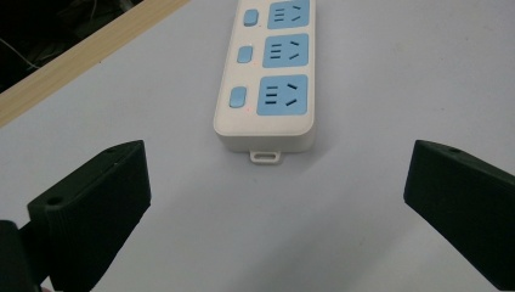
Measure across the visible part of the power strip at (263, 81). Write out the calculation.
Physical span ≈ 6.9 cm
Edge pixels: (223, 81), (314, 82)
Span in pixels = sqrt((314 - 223)^2 + (82 - 81)^2) = 91 px
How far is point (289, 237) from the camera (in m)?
0.170
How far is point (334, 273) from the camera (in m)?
0.156
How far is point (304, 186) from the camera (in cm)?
18.3
